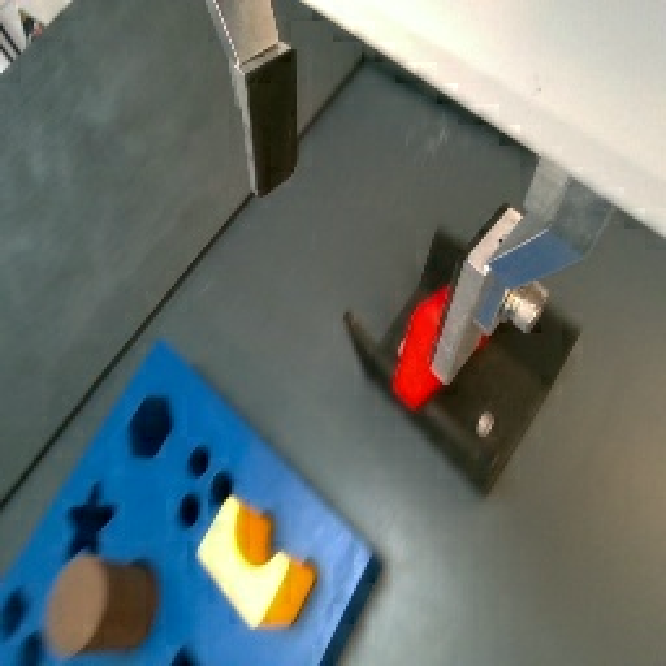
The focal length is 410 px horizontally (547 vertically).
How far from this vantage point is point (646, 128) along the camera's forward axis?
0.057 m

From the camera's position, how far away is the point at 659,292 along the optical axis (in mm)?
305

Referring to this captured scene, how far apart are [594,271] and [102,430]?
0.414 m

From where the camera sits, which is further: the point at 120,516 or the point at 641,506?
the point at 120,516

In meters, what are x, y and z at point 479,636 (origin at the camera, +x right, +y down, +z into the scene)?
(0.100, 0.146, 0.262)

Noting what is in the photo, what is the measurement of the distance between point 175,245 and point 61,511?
21.4 cm

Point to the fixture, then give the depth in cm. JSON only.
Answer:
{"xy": [508, 417], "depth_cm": 29.7}

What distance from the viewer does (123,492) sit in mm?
313

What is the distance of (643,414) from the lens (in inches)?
11.01

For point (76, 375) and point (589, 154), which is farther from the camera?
point (76, 375)

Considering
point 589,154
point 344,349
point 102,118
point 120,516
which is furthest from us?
point 102,118

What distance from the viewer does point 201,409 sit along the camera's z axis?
12.57 inches

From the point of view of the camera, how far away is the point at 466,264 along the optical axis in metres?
0.101

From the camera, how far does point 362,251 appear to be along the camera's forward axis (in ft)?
1.285

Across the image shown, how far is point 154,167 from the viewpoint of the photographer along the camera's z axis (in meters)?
0.416

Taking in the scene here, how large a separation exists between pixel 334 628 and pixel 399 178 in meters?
0.310

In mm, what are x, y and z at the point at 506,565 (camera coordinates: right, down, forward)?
(121, 116, 271)

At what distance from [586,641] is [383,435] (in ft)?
0.522
